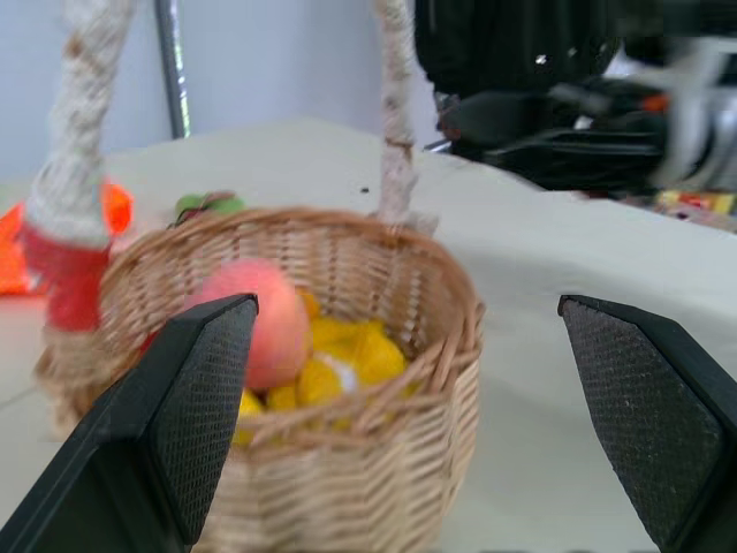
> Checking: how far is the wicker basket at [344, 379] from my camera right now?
Roughly 9.1 inches.
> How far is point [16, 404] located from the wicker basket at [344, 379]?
Roughly 8.0 inches.
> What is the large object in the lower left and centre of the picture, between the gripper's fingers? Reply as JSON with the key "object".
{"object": "wicker basket"}
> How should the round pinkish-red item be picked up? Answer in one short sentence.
Grip it gently around its sides and lift it straight up so it doesn't get squashed or bruised.
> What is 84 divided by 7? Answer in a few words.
It's 12
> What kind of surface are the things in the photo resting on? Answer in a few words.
A pale, smooth tabletop
